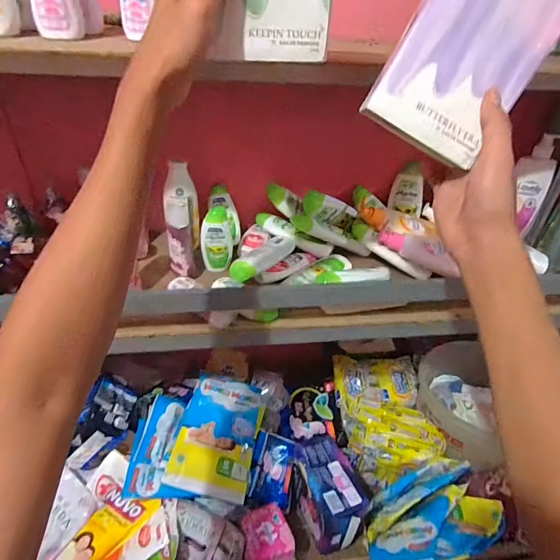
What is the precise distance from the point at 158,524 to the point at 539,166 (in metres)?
0.942

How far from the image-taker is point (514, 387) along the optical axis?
317 millimetres

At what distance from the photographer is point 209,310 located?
0.575m

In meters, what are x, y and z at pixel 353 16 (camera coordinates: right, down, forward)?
(0.144, -0.518, 0.771)

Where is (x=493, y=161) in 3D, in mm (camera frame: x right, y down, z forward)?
(166, -93, 307)

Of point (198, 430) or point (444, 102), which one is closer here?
point (444, 102)

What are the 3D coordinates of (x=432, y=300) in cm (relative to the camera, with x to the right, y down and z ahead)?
(25.0, 3.4, 64.0)

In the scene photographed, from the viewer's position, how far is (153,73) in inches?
11.30

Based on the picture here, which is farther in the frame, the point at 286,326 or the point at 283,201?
the point at 283,201

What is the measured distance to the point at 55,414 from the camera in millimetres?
251

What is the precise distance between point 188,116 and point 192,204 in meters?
0.214

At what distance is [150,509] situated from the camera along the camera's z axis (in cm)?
68.8

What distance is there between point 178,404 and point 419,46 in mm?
696

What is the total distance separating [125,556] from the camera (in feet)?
2.120

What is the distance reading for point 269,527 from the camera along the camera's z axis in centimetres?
65.1

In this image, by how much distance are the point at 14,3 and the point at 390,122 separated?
17.00 inches

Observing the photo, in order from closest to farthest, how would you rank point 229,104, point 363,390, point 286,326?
point 286,326
point 229,104
point 363,390

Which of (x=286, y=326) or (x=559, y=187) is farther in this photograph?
(x=559, y=187)

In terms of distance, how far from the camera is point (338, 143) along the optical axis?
83.0 cm

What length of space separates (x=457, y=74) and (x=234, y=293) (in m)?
0.379

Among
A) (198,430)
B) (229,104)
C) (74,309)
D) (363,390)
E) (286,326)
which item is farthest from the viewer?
(363,390)

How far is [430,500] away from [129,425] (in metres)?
0.587

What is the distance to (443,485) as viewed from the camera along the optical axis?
746 millimetres
